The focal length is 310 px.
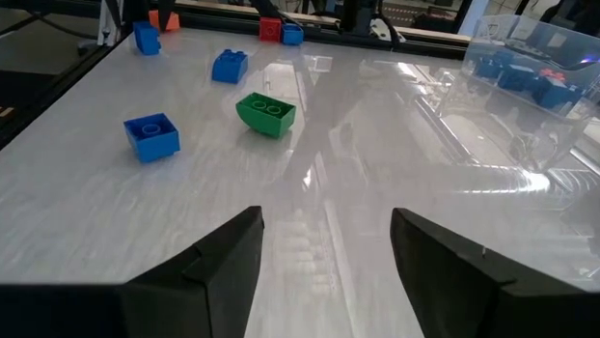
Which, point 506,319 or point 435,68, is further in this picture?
point 435,68

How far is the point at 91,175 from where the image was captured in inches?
8.87

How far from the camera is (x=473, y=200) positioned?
10.57 inches

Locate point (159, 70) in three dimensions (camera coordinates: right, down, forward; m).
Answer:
(-0.169, -0.119, 0.373)

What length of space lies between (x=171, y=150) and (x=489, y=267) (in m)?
0.230

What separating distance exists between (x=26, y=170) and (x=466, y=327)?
27.9 cm

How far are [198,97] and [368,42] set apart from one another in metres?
0.335

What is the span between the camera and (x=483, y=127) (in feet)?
1.237

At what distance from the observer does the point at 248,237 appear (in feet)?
0.267

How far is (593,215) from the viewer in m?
0.277

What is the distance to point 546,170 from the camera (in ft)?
1.063

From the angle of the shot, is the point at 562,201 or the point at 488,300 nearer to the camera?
the point at 488,300

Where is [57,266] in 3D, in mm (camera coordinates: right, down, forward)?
(-134, 53, 170)

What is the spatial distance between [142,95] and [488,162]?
362 mm

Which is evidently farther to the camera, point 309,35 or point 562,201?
point 309,35

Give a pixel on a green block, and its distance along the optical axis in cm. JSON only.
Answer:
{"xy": [266, 113], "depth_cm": 28.8}

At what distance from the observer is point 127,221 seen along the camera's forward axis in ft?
0.654

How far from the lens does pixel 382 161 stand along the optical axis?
11.54 inches
